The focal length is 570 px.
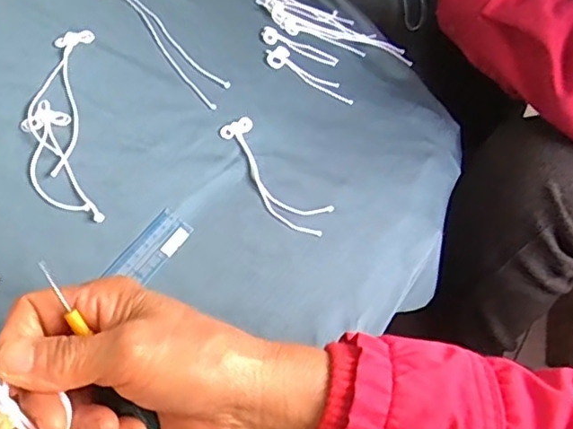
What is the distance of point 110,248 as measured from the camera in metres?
0.392

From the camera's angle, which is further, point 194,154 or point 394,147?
point 394,147

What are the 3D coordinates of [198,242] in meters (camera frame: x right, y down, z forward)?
(-0.066, 0.021, 0.415)

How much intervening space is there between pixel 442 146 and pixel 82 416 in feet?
1.282

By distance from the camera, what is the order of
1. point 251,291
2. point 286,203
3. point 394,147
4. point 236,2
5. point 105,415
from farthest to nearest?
point 236,2 → point 394,147 → point 286,203 → point 251,291 → point 105,415

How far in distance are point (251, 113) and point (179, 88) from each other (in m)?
0.068

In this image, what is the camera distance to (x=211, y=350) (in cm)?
25.2

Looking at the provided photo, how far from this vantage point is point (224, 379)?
251 mm

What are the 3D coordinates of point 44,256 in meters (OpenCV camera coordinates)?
(-0.166, 0.029, 0.378)

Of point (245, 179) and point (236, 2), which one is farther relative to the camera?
point (236, 2)

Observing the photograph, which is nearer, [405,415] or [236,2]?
[405,415]

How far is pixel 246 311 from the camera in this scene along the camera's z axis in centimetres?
39.3

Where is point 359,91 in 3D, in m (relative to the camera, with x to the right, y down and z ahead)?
(0.069, -0.116, 0.546)

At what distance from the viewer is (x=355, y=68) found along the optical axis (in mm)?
571

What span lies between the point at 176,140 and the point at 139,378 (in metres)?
0.254

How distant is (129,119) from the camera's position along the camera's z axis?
1.520 ft

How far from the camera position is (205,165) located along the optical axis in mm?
450

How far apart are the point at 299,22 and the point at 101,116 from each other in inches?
9.29

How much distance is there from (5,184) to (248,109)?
204 millimetres

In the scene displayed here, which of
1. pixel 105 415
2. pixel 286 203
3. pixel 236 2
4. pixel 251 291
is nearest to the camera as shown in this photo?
pixel 105 415

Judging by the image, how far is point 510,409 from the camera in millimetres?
285

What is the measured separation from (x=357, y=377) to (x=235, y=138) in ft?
0.833

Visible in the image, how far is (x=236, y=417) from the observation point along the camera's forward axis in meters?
0.263
